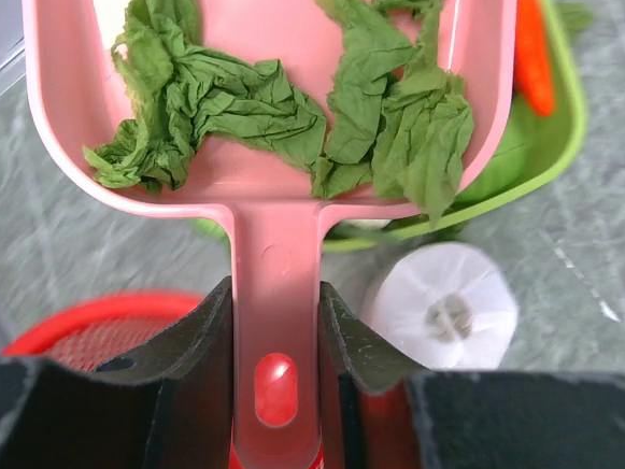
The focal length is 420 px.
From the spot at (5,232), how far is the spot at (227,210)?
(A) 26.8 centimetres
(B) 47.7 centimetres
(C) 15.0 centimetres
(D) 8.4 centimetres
B
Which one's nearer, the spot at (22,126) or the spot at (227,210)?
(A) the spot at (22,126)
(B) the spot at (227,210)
B
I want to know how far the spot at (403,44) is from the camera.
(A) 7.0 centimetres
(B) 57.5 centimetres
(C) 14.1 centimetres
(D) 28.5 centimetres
C
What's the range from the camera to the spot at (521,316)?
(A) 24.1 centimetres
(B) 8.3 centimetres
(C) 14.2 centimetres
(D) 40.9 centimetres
D
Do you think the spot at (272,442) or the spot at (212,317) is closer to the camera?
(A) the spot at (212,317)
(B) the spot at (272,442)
A
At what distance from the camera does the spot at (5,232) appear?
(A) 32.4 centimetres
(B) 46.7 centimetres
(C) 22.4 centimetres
B
